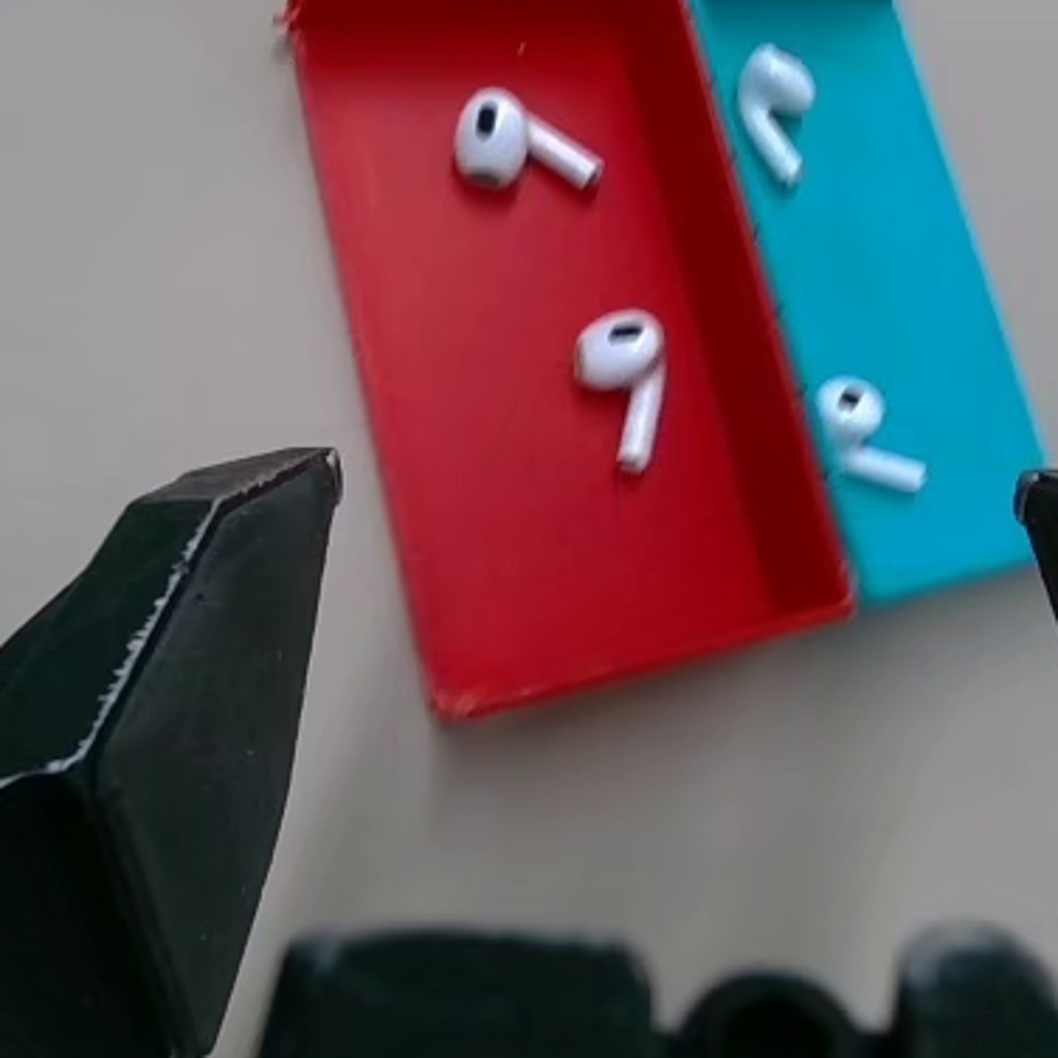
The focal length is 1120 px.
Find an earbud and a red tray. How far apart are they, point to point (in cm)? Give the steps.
Earbud: pixel (493, 142), depth ≈ 22.1 cm
Red tray: pixel (561, 572), depth ≈ 21.3 cm
Offset across the image ≈ 8.5 cm
Depth offset = 22.1 - 21.3 = 0.8 cm
Distance = sqrt(offset across the image^2 + depth offset^2) = sqrt(8.5^2 + 0.8^2) = 8.5 cm
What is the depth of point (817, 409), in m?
0.212
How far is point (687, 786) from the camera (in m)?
0.210
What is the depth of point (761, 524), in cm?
22.1
